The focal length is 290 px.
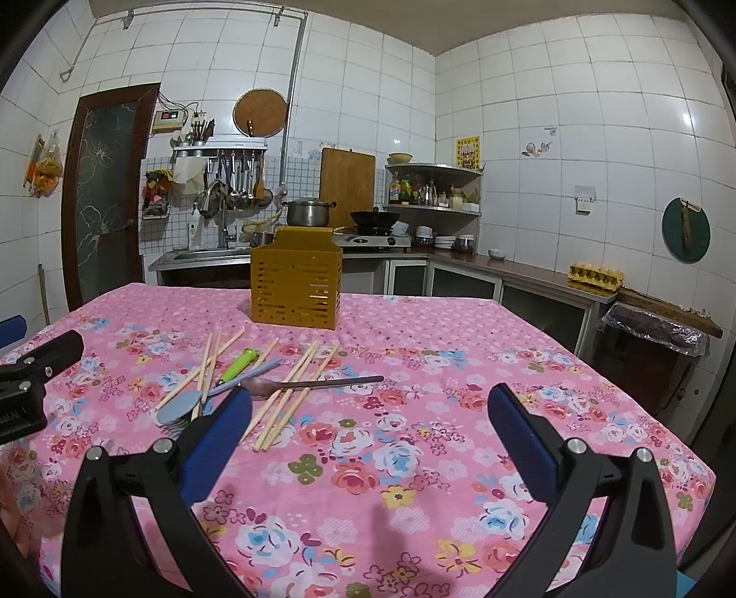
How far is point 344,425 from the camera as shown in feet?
0.814

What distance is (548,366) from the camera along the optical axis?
363 millimetres

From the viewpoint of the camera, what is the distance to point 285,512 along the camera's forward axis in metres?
0.148

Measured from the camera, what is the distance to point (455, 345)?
0.436 metres

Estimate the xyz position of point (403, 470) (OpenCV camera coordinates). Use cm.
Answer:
(2.8, 13.6, 19.6)

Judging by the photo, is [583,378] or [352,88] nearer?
[583,378]

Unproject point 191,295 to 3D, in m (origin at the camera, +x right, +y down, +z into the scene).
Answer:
(-0.411, -0.010, 0.574)

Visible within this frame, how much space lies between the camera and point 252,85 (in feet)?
4.457

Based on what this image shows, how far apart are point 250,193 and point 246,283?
634mm

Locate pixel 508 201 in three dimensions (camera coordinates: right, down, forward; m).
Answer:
(0.984, -0.684, 1.747)

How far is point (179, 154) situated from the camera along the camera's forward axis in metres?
1.209

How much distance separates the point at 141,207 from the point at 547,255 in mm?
2534

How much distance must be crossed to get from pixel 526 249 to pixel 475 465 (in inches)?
72.25

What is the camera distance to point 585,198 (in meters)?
1.256

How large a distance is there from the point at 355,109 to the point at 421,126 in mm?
655

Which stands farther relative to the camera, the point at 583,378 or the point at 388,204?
the point at 388,204

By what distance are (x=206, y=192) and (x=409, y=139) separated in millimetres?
1656

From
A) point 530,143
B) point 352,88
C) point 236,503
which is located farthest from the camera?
point 352,88

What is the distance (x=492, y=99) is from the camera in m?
1.641

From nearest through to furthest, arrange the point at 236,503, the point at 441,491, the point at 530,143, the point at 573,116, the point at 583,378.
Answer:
the point at 236,503 → the point at 441,491 → the point at 583,378 → the point at 573,116 → the point at 530,143

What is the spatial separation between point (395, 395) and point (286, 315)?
0.823ft

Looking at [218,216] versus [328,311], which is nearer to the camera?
[328,311]

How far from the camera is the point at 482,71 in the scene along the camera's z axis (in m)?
1.625
